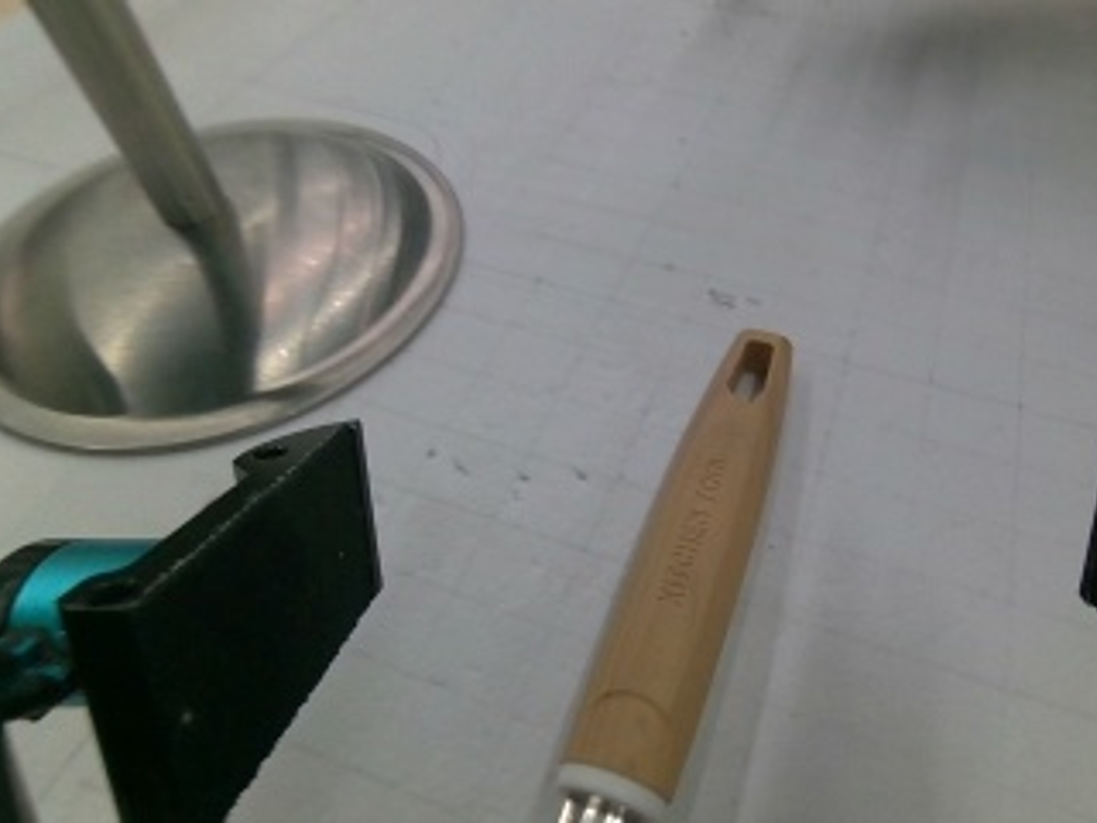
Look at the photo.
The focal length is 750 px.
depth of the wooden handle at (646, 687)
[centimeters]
13.6
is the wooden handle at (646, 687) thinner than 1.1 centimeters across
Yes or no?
no
